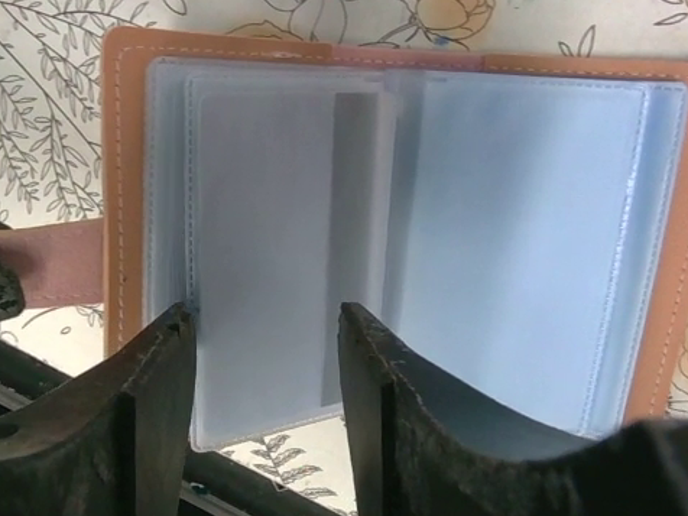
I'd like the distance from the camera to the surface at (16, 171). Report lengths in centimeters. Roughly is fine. Estimated at 19 cm.
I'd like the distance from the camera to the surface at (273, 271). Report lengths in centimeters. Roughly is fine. Estimated at 15 cm.
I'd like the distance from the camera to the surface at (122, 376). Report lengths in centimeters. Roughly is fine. Estimated at 9 cm.
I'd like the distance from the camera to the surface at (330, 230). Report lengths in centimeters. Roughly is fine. Estimated at 16 cm.
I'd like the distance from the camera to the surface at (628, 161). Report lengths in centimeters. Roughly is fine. Estimated at 16 cm.
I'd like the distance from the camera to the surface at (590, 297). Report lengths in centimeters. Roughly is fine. Estimated at 17 cm.
